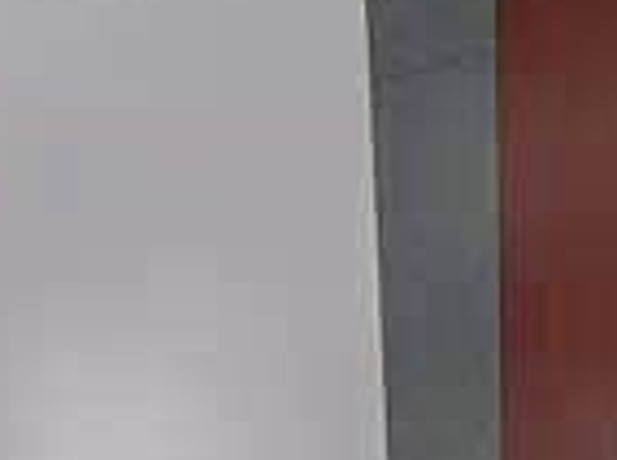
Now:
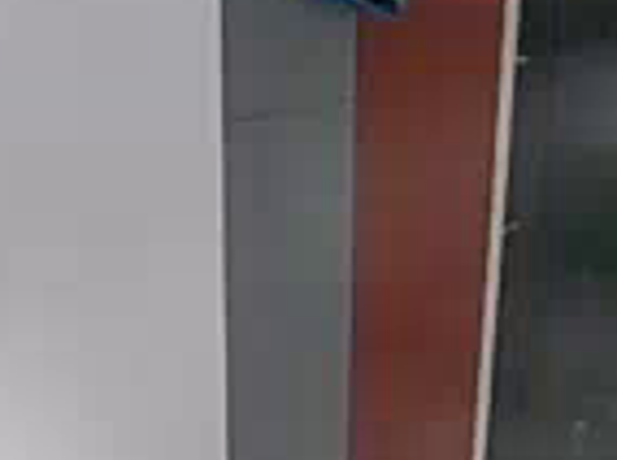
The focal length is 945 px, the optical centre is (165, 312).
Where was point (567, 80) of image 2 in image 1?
out of view
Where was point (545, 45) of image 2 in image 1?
out of view
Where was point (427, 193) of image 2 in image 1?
[579, 150]
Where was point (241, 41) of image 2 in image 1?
out of view
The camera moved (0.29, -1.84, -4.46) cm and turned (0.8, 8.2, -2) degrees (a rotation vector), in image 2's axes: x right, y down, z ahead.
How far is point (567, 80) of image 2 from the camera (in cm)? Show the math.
In image 1: out of view, so can't triangulate
Depth by eye ~ 315.8 cm
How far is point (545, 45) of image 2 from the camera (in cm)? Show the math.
In image 1: out of view, so can't triangulate
Depth by eye ~ 295.3 cm
